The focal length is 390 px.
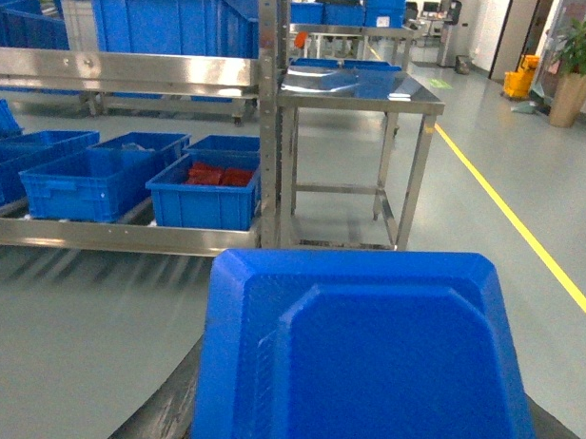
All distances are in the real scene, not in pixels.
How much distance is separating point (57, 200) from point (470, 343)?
1560mm

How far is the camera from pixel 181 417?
0.225 ft

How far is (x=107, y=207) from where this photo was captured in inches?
53.67

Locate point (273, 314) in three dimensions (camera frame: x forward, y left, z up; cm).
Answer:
(6.9, 0.3, -1.7)

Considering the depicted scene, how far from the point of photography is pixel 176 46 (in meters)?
1.034

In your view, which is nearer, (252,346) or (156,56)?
(252,346)

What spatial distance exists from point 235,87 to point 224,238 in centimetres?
51.0

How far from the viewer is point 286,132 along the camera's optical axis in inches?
52.64

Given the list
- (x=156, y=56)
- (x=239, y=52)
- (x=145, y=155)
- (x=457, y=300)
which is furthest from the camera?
(x=145, y=155)

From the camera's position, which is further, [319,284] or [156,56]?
[156,56]

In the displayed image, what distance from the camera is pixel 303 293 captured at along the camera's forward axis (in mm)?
69

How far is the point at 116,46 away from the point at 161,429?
46.73 inches

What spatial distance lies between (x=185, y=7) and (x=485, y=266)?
1122mm

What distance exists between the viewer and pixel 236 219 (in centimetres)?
133.3

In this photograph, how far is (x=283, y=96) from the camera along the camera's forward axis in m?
1.261

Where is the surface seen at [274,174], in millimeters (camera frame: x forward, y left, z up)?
(1334, 64, 155)

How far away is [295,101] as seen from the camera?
127.1 cm

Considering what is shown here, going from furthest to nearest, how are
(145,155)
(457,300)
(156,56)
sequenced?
(145,155), (156,56), (457,300)

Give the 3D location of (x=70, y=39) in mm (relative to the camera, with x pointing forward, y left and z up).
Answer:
(1656, 940, 765)

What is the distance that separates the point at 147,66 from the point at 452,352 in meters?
1.150

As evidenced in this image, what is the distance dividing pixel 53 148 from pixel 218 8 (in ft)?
3.817

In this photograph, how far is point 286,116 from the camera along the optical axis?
1.307 metres
